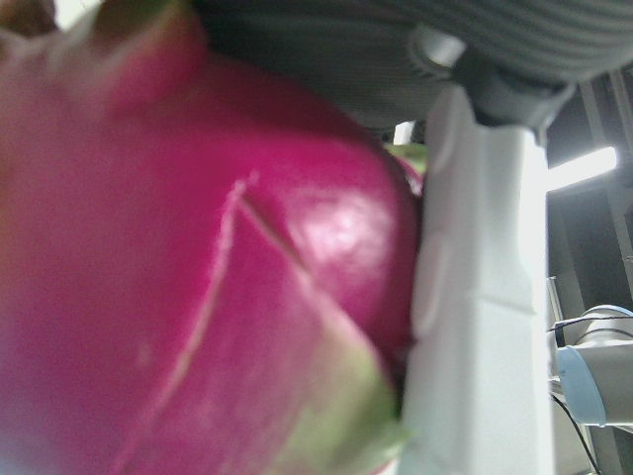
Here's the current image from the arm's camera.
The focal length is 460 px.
- What's the depth of point column 446, row 267 in this frame (cm)?
- 7.2 cm
- What's the length of the vector from point column 377, row 399 to the fruit at pixel column 199, row 278 (cm)?
- 3.4 cm
- Along the optical axis, what's the offset from the fruit at pixel column 199, row 278 to point column 375, row 90 (cm)?
- 2.1 cm
- Please verify whether the lens is less than 10 cm from point column 388, row 49.
- yes
- I want to know how far point column 209, row 99 is from the camera. (Unit: cm)
- 7.3 cm
